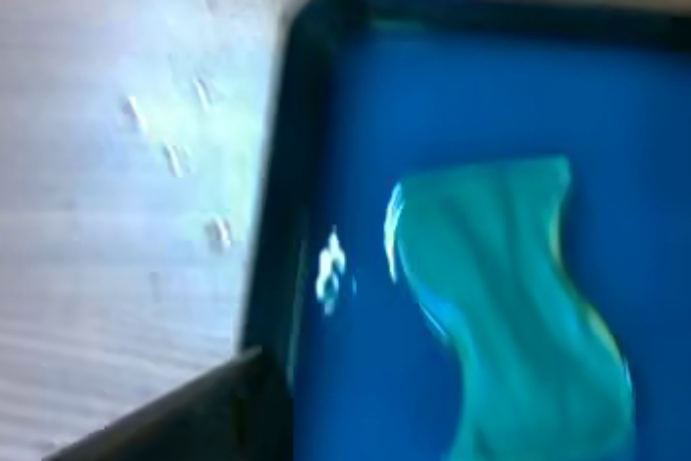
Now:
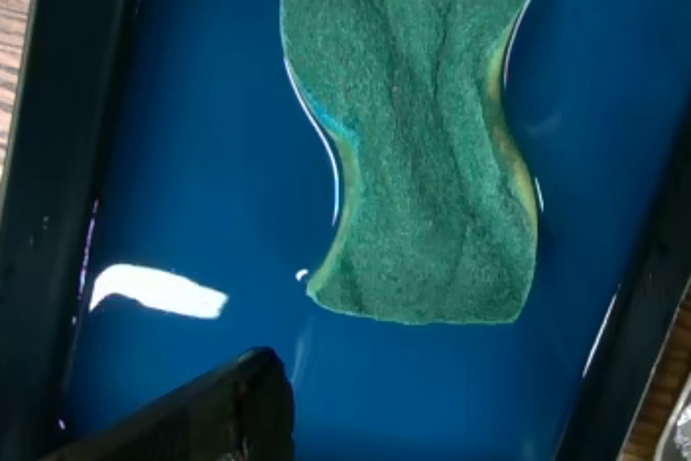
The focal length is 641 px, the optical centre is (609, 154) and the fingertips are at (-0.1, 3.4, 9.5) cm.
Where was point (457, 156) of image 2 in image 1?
[541, 312]
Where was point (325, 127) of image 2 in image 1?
[441, 319]
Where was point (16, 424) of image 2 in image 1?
out of view
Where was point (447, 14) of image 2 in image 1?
[508, 201]
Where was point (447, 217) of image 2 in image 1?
[546, 364]
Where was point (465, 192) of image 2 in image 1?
[554, 339]
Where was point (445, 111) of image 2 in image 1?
[524, 277]
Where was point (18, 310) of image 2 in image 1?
out of view
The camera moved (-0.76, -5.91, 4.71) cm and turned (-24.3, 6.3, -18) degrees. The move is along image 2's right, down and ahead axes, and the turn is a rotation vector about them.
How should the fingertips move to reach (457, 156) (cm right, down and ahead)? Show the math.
Match in image 1: (541, 312)
Lens distortion: small
With the camera's turn undone = (541, 312) rotated by (24.3, -6.3, 18) degrees = (466, 0)
Parallax in y = 0 - 156 = -156 px
Pixels from centre = 0 - 154 = -154 px
Depth = (focal length × move down - pixels from centre × move ahead) / parallax = (641 × (-5.91) - (-154) × 4.71) / (-156) = (-3788.31 - (-725.34)) / (-156) = -3062.97 / (-156) = 19.6 cm
Right of the camera = (x - centre x) × depth / focal length = (457 - 609) × 19.6 / 641 = -4.6 cm
Down from the camera = (y - centre y) × depth / focal length = (156 - 154) × 19.6 / 641 = 0.1 cm
From the fingertips = (right, down, depth) - fingertips = (-4.6, 0.1, 19.6) - (-0.1, 3.4, 9.5) = (-4.5, -3.3, 10.1) cm
Between the fingers? no
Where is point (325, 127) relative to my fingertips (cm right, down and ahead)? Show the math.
Match in image 1: (441, 319)
Lens distortion: small
With the camera's turn undone = (441, 319) rotated by (24.3, -6.3, 18) degrees = (362, -27)
Parallax in y = -27 - 127 = -154 px
Pixels from centre = -27 - 154 = -181 px
Depth = (focal length × move down - pixels from centre × move ahead) / parallax = (641 × (-5.91) - (-181) × 4.71) / (-154) = (-3788.31 - (-852.51)) / (-154) = -2935.8 / (-154) = 19.1 cm
Right of the camera = (x - centre x) × depth / focal length = (325 - 609) × 19.1 / 641 = -8.5 cm
Down from the camera = (y - centre y) × depth / focal length = (127 - 154) × 19.1 / 641 = -0.8 cm
From the fingertips = (right, down, depth) - fingertips = (-8.5, -0.8, 19.1) - (-0.1, 3.4, 9.5) = (-8.4, -4.2, 9.6) cm
Between the fingers? no
